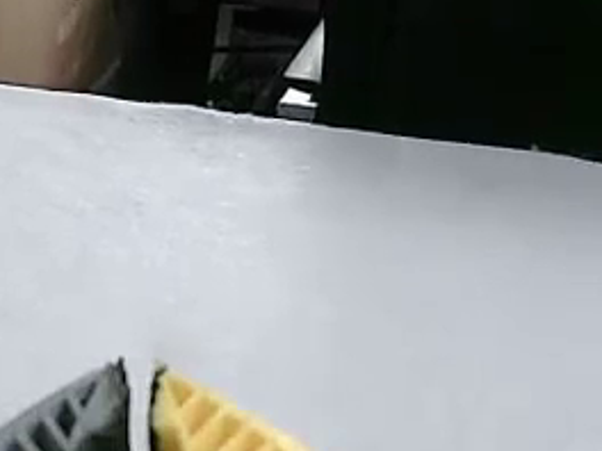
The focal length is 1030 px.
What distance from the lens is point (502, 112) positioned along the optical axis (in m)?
0.653

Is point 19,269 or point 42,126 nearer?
point 19,269

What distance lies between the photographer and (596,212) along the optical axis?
0.465 metres

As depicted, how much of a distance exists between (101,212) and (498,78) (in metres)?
0.302

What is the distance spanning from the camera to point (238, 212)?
0.440 metres

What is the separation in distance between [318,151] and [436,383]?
0.522 feet

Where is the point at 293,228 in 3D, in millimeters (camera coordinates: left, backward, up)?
(3, -435, -1)

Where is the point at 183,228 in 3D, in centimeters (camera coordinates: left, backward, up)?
(4.9, -42.7, -0.2)

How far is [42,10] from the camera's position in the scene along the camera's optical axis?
1.254 metres

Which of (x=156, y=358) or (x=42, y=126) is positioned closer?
(x=156, y=358)

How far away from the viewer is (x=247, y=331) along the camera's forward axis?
377mm

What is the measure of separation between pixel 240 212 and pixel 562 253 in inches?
5.27

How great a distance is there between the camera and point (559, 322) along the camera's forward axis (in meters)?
0.399

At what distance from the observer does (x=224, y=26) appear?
80.93 inches

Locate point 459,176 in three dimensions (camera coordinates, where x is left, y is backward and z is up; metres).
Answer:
(-0.072, -0.481, 0.023)

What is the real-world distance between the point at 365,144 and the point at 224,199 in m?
0.086

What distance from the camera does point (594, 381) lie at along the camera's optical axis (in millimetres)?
374

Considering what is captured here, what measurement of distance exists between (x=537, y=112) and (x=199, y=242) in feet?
0.995

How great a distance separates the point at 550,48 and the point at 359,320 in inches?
11.59

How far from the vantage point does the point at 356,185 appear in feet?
1.535
